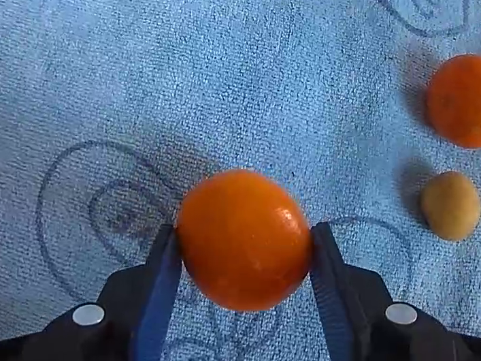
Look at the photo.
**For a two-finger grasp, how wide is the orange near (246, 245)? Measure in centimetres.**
4 centimetres.

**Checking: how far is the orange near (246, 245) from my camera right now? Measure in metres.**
0.11 metres.

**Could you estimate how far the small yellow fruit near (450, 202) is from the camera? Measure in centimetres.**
15 centimetres.

